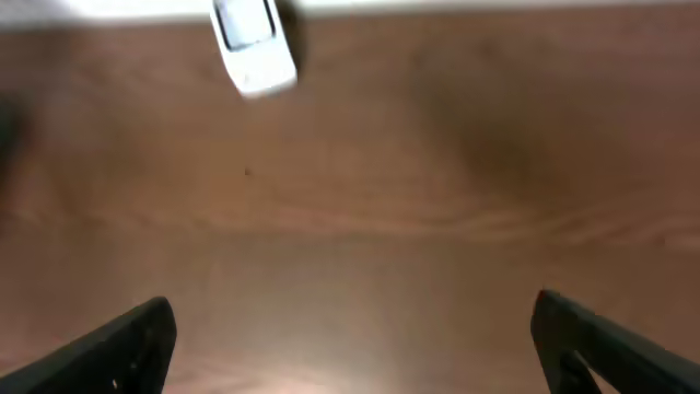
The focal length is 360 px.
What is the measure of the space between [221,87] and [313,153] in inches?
7.39

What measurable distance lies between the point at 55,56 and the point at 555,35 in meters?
0.796

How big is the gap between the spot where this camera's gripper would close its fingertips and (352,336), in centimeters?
34.3

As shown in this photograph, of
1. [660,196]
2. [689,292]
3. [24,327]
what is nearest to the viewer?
[689,292]

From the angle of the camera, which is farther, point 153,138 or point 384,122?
point 153,138

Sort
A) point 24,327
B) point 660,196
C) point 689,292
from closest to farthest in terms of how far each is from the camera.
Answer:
point 689,292 → point 660,196 → point 24,327

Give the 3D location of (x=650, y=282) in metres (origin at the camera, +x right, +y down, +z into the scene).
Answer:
(0.334, 0.096, 0.387)

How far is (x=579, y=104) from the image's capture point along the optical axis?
455 millimetres

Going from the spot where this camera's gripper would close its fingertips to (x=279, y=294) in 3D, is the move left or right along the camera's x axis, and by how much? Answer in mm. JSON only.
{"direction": "left", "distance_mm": 82}

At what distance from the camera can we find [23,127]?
22.32 inches

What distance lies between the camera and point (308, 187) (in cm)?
47.3

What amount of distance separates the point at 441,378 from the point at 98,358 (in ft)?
1.289

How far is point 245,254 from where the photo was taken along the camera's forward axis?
45.8 centimetres

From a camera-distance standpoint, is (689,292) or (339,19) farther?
(339,19)

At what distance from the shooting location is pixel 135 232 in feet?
1.601

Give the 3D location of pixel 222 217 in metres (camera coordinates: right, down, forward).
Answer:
(-0.167, 0.029, 0.477)

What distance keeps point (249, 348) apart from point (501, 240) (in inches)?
12.89

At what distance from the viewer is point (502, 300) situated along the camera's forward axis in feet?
1.320

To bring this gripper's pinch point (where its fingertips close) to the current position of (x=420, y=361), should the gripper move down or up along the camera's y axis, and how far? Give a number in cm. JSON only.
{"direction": "down", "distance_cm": 15.1}

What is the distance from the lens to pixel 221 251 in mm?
464

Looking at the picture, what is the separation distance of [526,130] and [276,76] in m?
0.340

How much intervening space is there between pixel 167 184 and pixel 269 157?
152 millimetres

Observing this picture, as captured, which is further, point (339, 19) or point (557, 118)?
point (339, 19)

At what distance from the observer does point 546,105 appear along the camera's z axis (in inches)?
18.13

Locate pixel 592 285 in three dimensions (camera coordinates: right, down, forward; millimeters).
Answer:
(275, 100, 394)

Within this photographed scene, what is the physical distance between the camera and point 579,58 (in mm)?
473

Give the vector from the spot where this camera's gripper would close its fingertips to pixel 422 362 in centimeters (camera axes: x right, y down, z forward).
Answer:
(8.5, 15.2, 30.0)
